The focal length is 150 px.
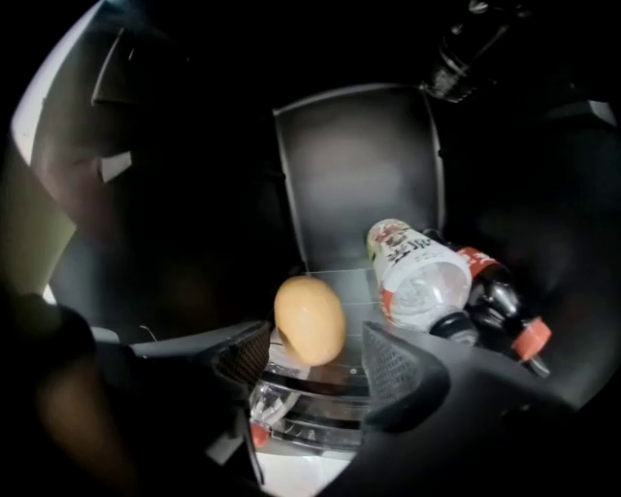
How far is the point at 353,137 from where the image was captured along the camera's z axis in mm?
213

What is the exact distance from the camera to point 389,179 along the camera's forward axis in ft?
0.738

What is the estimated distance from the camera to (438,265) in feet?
0.316

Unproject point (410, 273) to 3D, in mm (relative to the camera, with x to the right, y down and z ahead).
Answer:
(76, 17, 104)

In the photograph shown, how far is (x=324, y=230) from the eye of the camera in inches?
11.23

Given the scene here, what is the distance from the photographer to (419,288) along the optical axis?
103 millimetres

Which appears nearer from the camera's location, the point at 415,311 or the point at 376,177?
the point at 415,311

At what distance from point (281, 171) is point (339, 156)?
0.108 metres

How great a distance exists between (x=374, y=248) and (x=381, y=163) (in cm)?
15.0

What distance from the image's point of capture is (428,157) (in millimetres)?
193

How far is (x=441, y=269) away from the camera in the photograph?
97 mm

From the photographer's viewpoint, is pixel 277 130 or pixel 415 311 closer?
pixel 415 311

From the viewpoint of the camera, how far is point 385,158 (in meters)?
0.214

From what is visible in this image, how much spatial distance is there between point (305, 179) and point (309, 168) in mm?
21

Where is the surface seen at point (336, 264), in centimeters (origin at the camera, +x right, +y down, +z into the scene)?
(4.6, 2.7, 30.4)

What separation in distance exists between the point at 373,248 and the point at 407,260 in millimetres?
90

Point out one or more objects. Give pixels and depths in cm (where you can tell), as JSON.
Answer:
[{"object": "clear shelf", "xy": [335, 286]}, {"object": "dark bottle", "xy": [500, 296]}, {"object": "tan egg", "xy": [310, 319], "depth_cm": 9.4}, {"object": "clear bottle", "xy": [416, 272]}]
